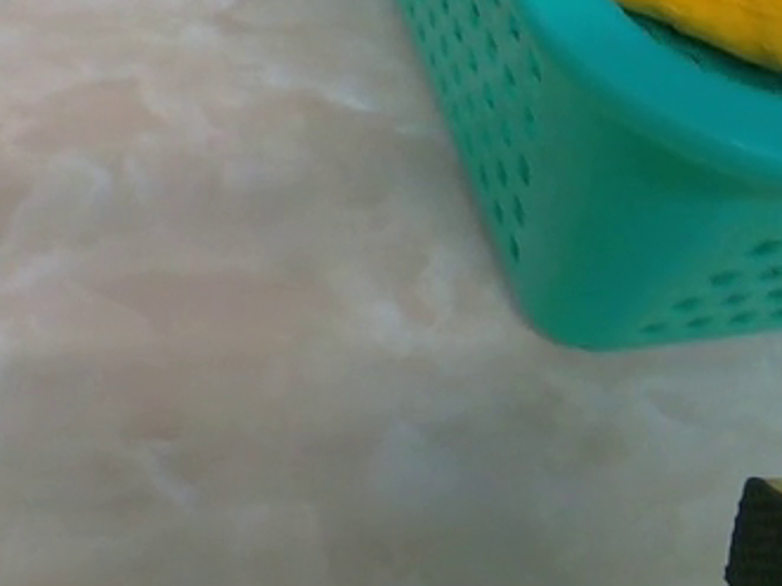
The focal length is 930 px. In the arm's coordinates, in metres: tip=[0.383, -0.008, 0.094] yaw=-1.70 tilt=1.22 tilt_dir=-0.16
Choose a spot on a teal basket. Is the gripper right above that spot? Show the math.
Teal basket: pixel (568, 145)
Where the gripper would land: below the image
Gap right in the image ≈ 0.049 m
Gap up in the image ≈ 0.075 m
Image right, in the arm's axes = (cos(yaw), sin(yaw)) = (cos(-1.70), sin(-1.70)) = (-0.129, -0.992)
Image up, in the arm's axes = (-sin(yaw), cos(yaw)) = (0.992, -0.129)
Move = gap right × image right + gap up × image up = 0.049 × (-0.129, -0.992) + 0.075 × (0.992, -0.129) = (0.068, -0.058) m
Goal = tip + move = (0.383, -0.008) + (0.068, -0.058) = (0.451, -0.066) m
Length of the move = √(0.068² + (-0.058)²) = 0.089 m
Lined up (within 0.02 m)? 0.089 ≥ 0.02, so no
